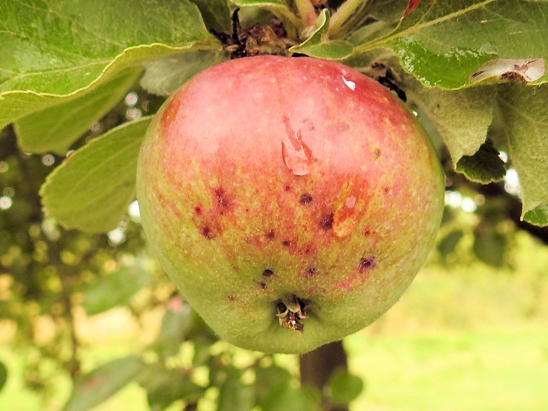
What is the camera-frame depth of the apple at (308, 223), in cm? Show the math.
Edges: (137, 200), (443, 200)
Actual size across the line of sight ≈ 6.5 cm
Apparent size = 443 − 137 = 306 px
Focal length ≈ 1030 px
Depth = focal length × actual size / apparent size = 1030 × 6.5 / 306 = 21.9 cm
